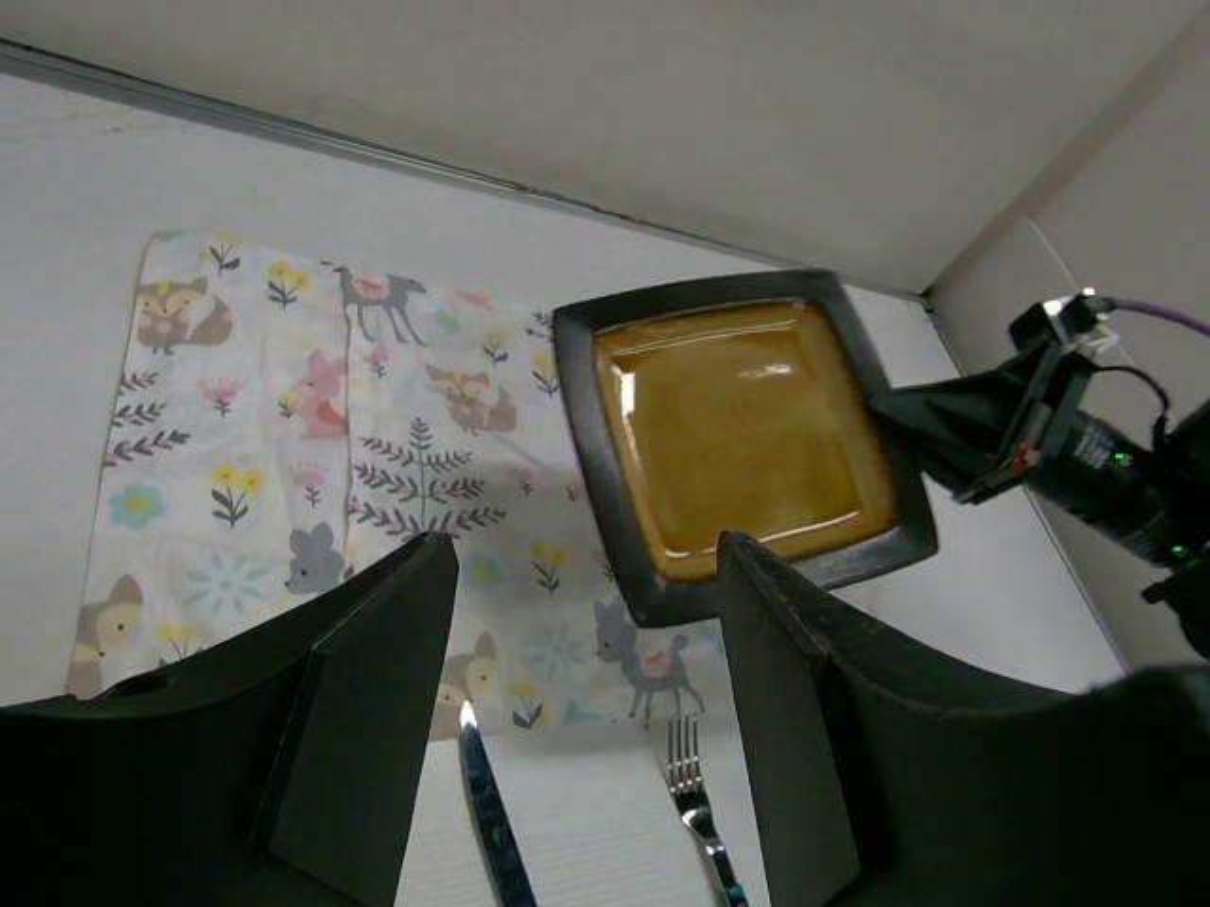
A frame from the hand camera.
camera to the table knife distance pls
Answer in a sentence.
The distance between the lens and the table knife is 383 mm.
